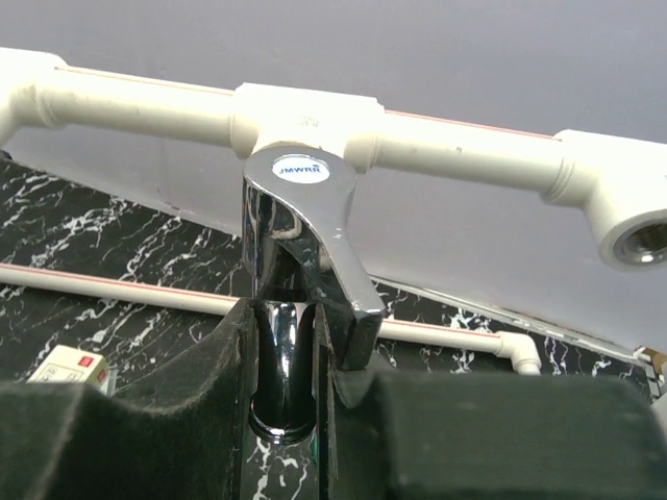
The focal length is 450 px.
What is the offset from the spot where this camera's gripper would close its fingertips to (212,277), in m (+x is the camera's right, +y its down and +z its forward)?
(-0.160, 0.021, 0.496)

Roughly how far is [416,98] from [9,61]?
434mm

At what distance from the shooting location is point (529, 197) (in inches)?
22.53

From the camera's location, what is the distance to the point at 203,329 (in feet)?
1.877

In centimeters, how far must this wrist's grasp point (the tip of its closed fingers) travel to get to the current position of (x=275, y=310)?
2.6

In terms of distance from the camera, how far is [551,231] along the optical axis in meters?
0.592

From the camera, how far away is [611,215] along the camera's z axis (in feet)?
0.610

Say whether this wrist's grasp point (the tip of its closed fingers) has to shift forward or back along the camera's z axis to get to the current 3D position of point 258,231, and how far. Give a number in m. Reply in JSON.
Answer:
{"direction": "back", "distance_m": 0.034}

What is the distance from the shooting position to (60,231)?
0.673 m

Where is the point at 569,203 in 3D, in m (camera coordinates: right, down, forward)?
(0.105, -0.021, 0.207)

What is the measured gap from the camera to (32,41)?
25.41 inches

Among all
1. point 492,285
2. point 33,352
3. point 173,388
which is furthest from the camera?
point 492,285

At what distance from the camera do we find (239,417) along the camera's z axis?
0.110 m

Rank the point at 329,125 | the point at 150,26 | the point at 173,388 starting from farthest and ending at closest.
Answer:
the point at 150,26 > the point at 329,125 > the point at 173,388

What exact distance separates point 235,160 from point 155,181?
6.61 inches

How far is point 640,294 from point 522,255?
0.155 m

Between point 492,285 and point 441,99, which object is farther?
point 492,285

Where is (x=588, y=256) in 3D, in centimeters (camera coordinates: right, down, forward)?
(32.9, 0.9, 59.8)

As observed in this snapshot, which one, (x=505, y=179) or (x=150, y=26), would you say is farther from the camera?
(x=150, y=26)

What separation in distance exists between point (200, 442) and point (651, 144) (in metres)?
0.223

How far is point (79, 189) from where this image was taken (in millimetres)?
758

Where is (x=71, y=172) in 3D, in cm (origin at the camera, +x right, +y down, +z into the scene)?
(-46.5, -13.8, 77.3)

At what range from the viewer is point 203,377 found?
81 millimetres

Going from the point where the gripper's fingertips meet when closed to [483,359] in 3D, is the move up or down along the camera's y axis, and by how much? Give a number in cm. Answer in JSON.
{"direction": "down", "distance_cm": 12.5}

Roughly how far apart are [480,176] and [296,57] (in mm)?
411

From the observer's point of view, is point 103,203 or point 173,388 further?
point 103,203

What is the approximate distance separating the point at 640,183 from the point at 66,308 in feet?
2.014
